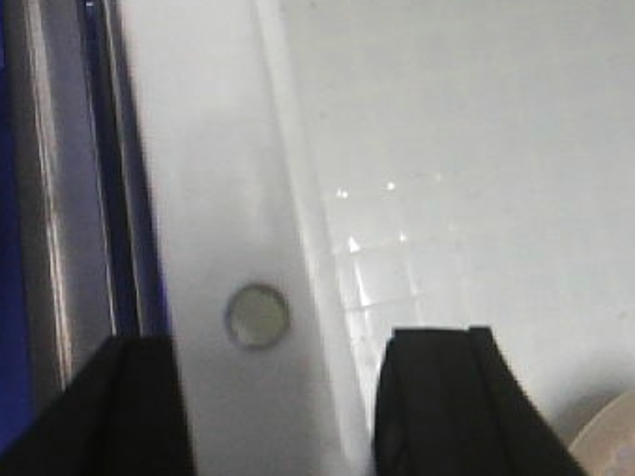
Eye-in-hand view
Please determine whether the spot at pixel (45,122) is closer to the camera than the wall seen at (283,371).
No.
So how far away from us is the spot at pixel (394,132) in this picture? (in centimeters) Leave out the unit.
31.6
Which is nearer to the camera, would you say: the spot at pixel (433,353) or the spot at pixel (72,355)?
spot at pixel (433,353)
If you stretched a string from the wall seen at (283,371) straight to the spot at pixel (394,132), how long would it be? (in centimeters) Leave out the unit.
24.1
